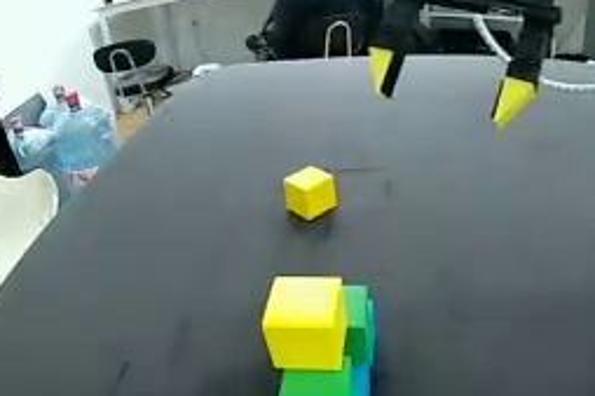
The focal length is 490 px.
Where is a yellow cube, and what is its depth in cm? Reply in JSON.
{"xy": [305, 322], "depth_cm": 20.2}
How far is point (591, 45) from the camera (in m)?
2.503
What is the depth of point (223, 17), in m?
2.875
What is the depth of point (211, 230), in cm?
41.4
